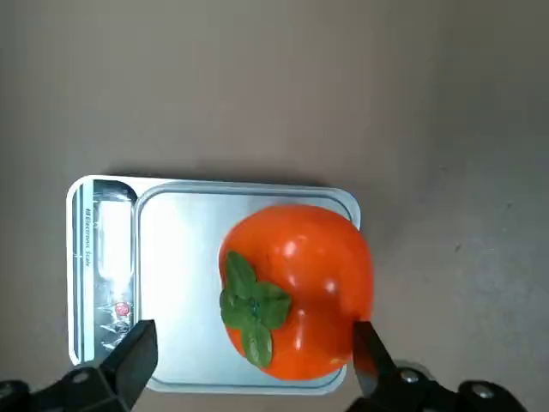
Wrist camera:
Question: Estimate the distance between the camera and the tomato @ (x=296, y=287). (in millimeters) No need to be exact. Don't use digits.
Answer: One hundred forty-one millimetres

Question: How far away does the scale @ (x=172, y=284) sit from the point where this was shot (millimeters)? No need to be exact. Don't use digits.
Answer: Two hundred twenty-four millimetres

Question: I want to know how far the surface at (x=330, y=161) is from the camera. (in millimeters) No need to be exact. Don't use digits.
Answer: Two hundred forty-eight millimetres

Question: Which is the more faraway one, the surface at (x=439, y=263) or the surface at (x=225, y=228)?
Answer: The surface at (x=439, y=263)

Question: What's the z-distance of the surface at (x=30, y=35) from the camera (millimeters)? No need to be exact. Don't use digits.
Answer: Two hundred thirty-one millimetres

